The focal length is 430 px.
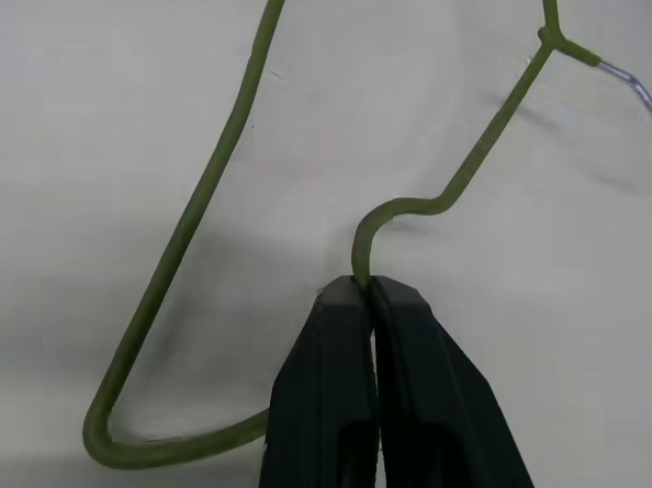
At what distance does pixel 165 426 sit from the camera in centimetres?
8.8

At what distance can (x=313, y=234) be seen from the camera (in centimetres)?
11.9

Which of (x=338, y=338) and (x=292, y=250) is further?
(x=292, y=250)

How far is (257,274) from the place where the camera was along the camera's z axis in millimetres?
110

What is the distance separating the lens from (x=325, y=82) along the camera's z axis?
0.138 metres

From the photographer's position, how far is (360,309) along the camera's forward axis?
3.06 inches

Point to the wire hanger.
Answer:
(188, 223)

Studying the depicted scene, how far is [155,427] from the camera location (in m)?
0.087

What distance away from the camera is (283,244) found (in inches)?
4.54

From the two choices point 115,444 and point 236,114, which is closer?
point 115,444

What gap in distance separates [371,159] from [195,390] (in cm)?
8.3

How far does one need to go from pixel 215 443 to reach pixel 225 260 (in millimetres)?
42

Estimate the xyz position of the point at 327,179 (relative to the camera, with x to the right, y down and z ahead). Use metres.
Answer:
(0.001, -0.019, 0.126)

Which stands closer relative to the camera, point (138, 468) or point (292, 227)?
point (138, 468)

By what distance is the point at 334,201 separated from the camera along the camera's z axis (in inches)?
4.92

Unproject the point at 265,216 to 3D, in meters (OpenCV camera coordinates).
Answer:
(-0.016, -0.007, 0.115)

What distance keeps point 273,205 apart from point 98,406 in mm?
62
